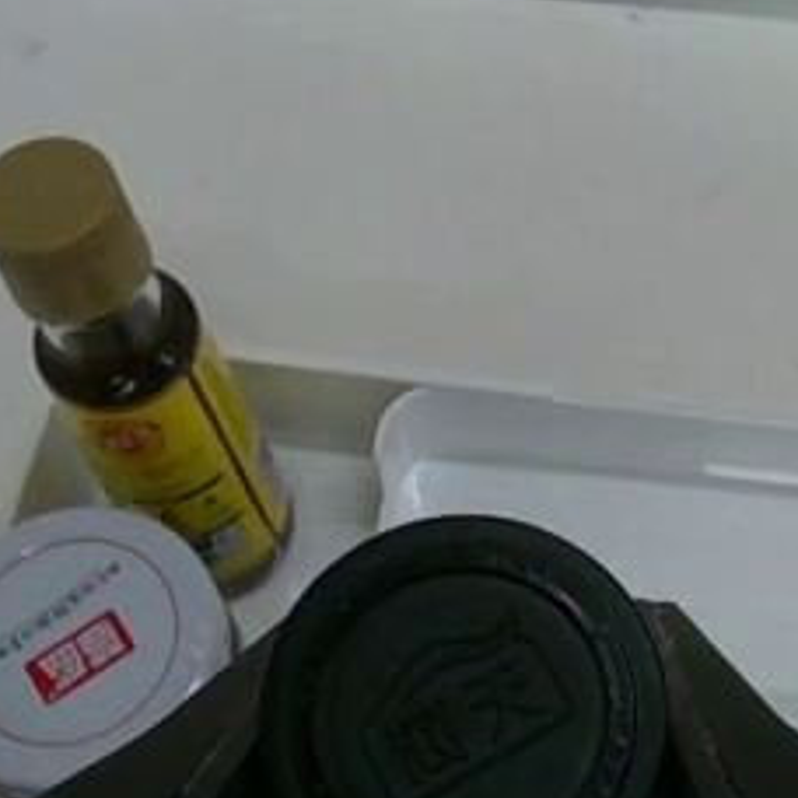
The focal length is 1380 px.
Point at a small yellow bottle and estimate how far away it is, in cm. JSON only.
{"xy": [169, 439], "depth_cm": 30.9}
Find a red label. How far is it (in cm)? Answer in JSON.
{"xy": [99, 642], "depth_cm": 27.6}
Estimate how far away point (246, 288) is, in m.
0.436
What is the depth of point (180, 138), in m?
0.467
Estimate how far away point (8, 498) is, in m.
0.403
